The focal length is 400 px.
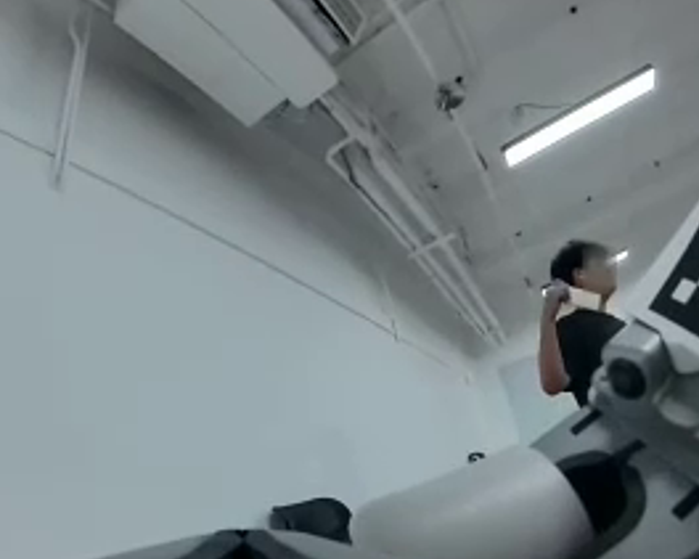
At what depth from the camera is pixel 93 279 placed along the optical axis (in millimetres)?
964

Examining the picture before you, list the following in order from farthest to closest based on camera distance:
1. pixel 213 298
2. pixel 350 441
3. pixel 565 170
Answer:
1. pixel 565 170
2. pixel 350 441
3. pixel 213 298

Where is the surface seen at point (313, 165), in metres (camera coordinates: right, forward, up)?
(-0.250, 3.082, 0.874)

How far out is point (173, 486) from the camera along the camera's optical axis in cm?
89.3

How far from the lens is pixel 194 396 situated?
3.638ft

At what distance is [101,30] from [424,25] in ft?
6.406

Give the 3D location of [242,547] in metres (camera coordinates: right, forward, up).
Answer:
(-0.025, 0.088, -0.070)

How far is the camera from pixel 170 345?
3.660 feet

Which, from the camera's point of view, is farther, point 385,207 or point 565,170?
point 565,170

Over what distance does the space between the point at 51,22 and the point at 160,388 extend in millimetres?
1610

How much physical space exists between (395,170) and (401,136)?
821mm

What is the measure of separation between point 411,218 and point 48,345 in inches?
100.82

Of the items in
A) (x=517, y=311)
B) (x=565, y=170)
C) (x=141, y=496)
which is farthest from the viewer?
(x=517, y=311)

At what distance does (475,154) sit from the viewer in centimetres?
281.1

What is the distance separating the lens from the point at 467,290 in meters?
4.097

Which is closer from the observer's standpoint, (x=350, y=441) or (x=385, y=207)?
(x=350, y=441)

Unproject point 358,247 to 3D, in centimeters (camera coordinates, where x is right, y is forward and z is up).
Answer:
(7.5, 320.0, 24.7)

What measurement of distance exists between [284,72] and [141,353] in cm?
146.3

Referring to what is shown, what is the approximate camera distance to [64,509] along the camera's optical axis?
612 millimetres

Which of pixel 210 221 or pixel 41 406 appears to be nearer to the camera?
pixel 41 406

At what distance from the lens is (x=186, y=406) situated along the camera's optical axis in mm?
1061

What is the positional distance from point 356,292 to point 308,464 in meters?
1.419

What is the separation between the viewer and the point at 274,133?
2.749m
